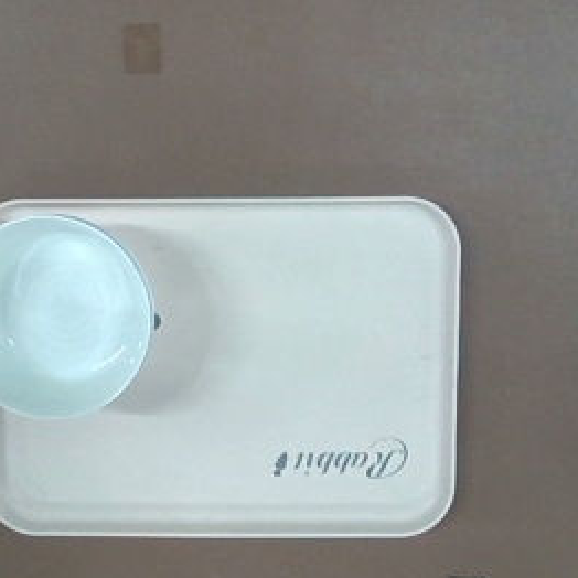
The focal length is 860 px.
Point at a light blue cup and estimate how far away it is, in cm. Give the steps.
Pixel: (51, 314)
Endpoints: (50, 215), (50, 418)
Apparent span = 418 - 215 = 203 px
Actual span: about 12.0 cm
Depth = focal length * actual span / apparent span = 860 * 12.0 / 203 = 50.8 cm
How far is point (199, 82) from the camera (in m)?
0.529
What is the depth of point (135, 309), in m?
0.518
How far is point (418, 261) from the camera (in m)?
0.536
